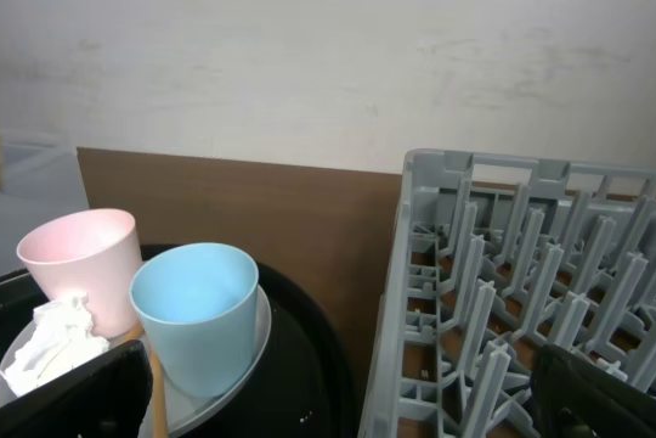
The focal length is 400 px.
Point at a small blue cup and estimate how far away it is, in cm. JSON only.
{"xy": [194, 286], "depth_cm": 27.8}
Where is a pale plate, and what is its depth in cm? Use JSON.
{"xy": [191, 409], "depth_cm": 25.7}
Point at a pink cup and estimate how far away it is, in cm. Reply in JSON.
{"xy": [100, 262], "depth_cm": 26.8}
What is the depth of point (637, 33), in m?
0.482
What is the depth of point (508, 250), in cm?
40.7
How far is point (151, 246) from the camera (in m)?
0.393
